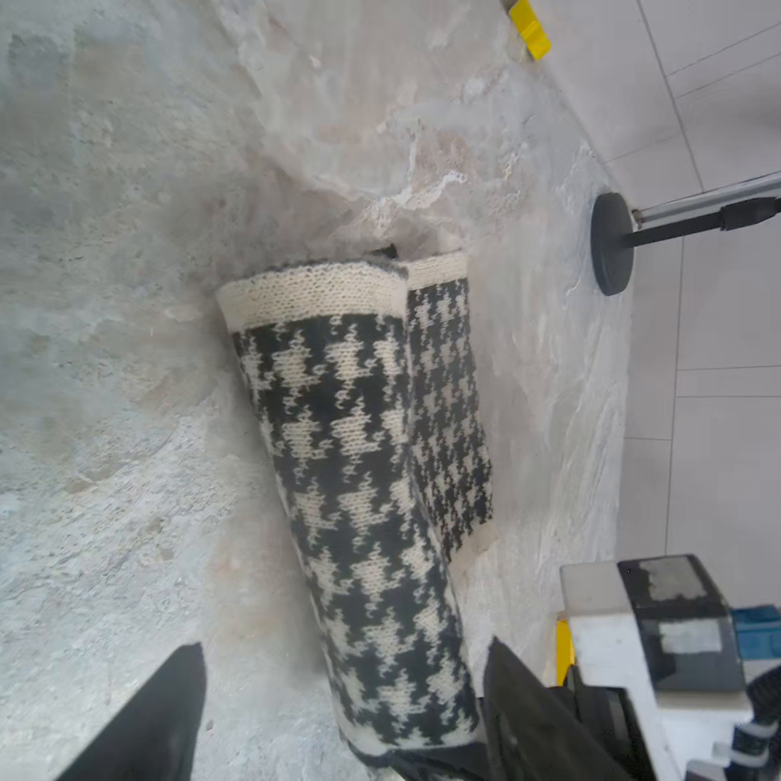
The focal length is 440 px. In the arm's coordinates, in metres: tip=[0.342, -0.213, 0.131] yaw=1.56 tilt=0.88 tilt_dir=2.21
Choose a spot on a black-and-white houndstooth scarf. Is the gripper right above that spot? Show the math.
Black-and-white houndstooth scarf: pixel (318, 321)
Spot straight below the gripper: (151, 539)
Error right in the picture ≈ 0.038 m
Error up in the picture ≈ 0.080 m
Picture right, in the arm's axes = (cos(yaw), sin(yaw)) = (cos(1.56), sin(1.56)) = (0.011, 1.000)
Picture up, in the arm's axes = (-sin(yaw), cos(yaw)) = (-1.000, 0.011)
Move = error right × picture right + error up × picture up = 0.038 × (0.011, 1.000) + 0.080 × (-1.000, 0.011) = (-0.080, 0.039) m
New position = tip + move = (0.342, -0.213) + (-0.080, 0.039) = (0.262, -0.174) m
Length of the move = √((-0.080)² + 0.039²) = 0.089 m
Lined up (within 0.02 m)? 0.089 ≥ 0.02, so no
